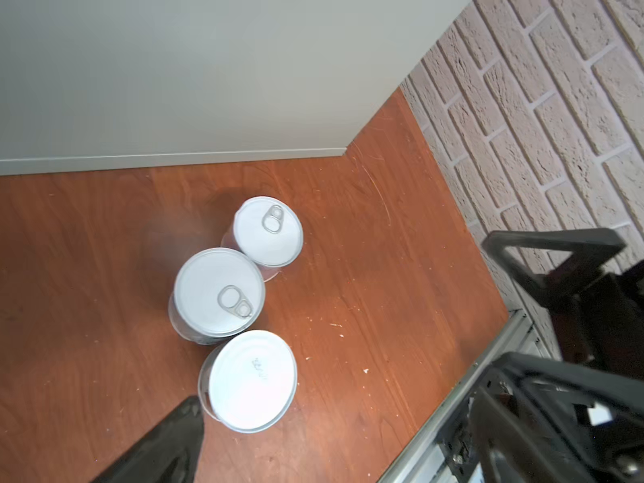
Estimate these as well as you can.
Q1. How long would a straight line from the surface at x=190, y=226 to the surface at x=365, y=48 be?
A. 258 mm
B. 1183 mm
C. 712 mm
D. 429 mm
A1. A

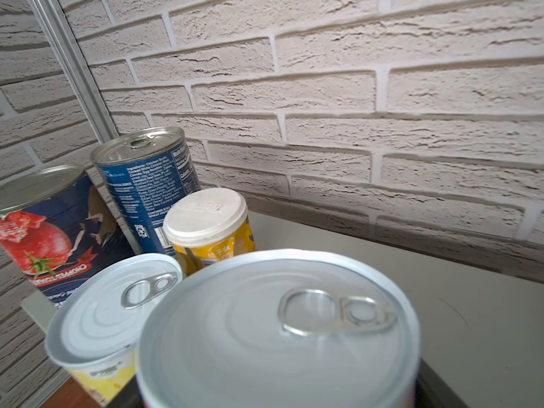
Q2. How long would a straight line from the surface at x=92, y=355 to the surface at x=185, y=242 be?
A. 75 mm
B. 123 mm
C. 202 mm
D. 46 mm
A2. A

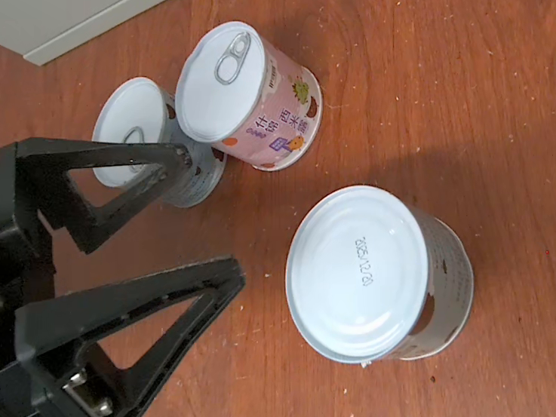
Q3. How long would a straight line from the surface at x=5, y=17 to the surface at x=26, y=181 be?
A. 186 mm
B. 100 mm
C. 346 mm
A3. C

